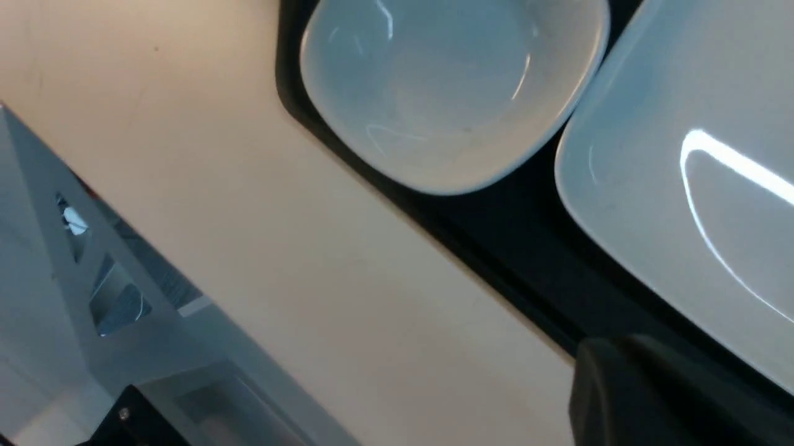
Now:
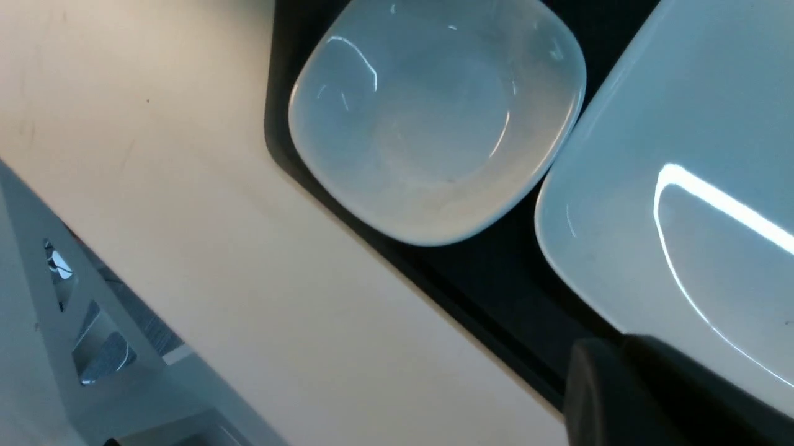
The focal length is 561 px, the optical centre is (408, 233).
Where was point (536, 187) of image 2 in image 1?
[556, 134]
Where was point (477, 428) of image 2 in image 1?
[493, 377]
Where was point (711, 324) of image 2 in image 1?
[733, 273]
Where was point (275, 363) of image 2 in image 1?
[290, 313]
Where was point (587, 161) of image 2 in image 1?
[610, 107]
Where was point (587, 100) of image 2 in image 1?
[610, 44]
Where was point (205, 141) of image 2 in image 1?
[215, 90]
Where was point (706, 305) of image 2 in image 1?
[729, 253]
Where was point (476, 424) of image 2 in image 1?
[492, 372]
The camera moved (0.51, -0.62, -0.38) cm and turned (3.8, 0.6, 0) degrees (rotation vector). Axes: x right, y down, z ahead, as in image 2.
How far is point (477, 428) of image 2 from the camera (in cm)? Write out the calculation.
Match in image 1: (493, 377)
Lens distortion: small
Without the rotation = (493, 377) rotated by (-3.8, -0.6, 0) degrees = (489, 417)
Disparity in x = 489 - 477 = 12 px
Pixels from centre = 489 - 408 = 81 px
Depth = (focal length * move right - pixels from centre * move ahead) / disparity = (561 * 0.51 - 81 * (-0.38)) / 12 = (286.11 - (-30.78)) / 12 = 316.89 / 12 = 26.4 cm
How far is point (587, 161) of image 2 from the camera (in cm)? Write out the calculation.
Match in image 1: (610, 107)
Lens distortion: small
Without the rotation = (610, 107) rotated by (-3.8, -0.6, 0) degrees = (601, 146)
Disparity in y = 146 - 161 = -15 px
Pixels from centre = 146 - 233 = -87 px
Depth = (focal length * move down - pixels from centre * move ahead) / disparity = (561 * (-0.62) - (-87) * (-0.38)) / (-15) = (-347.82 - 33.06) / (-15) = -380.88 / (-15) = 25.4 cm
